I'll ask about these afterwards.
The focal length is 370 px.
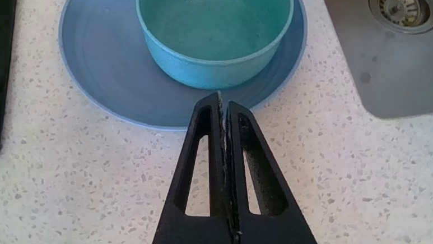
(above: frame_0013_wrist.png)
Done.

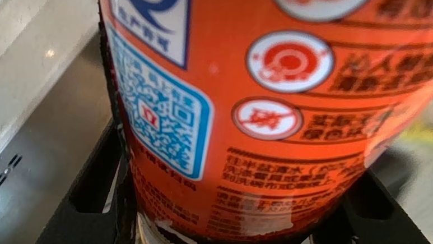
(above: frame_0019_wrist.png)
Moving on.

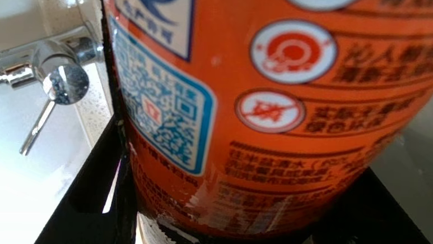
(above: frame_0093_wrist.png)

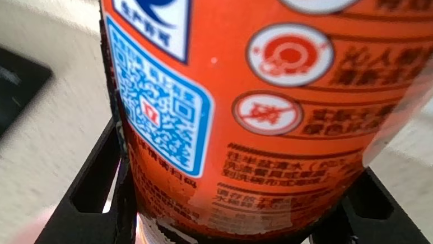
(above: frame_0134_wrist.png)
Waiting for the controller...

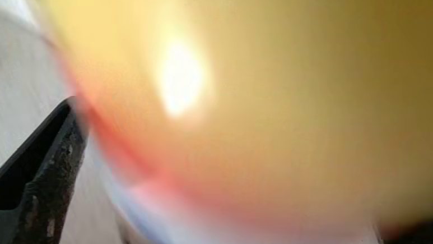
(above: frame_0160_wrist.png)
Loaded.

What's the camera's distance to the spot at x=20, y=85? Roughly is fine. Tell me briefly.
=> Maybe 0.25 m.
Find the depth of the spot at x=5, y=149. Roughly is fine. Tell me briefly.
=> 0.22 m.
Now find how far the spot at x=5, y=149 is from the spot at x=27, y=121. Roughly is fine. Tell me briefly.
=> About 0.02 m.
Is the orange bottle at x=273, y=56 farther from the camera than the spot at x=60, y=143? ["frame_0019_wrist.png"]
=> No.
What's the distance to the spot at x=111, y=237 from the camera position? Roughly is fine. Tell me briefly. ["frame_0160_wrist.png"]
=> Approximately 0.20 m.
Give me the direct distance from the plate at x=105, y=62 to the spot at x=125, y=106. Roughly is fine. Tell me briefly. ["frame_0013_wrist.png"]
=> About 0.05 m, straight-line.
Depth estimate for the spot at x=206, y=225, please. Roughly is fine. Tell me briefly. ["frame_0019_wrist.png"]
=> About 0.08 m from the camera.
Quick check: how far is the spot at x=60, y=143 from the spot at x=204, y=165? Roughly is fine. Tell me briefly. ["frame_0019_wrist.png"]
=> My estimate is 0.51 m.
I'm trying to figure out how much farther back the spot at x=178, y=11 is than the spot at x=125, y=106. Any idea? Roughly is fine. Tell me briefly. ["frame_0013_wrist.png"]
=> By about 0.05 m.
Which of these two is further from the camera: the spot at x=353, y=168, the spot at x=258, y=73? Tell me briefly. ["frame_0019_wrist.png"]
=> My answer is the spot at x=353, y=168.
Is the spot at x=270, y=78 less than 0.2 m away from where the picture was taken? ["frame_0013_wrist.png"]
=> No.
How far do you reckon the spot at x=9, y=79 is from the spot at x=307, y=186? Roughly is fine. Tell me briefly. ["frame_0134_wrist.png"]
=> I get 0.33 m.
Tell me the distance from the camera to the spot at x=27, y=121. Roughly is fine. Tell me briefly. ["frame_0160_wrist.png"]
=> 0.23 m or so.
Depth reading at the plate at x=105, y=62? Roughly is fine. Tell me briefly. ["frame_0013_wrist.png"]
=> Its depth is about 0.28 m.
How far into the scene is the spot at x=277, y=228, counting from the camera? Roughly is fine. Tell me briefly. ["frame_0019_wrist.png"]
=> Maybe 0.08 m.
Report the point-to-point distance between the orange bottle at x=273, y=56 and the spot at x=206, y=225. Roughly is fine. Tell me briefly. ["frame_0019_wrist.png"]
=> Close to 0.05 m.
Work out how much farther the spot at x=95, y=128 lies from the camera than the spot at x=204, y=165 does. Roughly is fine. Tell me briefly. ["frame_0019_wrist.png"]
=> About 0.50 m.
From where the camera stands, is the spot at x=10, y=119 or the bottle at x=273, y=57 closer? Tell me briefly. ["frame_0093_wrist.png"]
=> That's the bottle at x=273, y=57.
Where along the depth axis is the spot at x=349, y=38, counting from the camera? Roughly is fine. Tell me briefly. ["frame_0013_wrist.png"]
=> That's 0.32 m.
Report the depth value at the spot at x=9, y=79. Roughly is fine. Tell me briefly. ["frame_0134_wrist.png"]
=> 0.32 m.
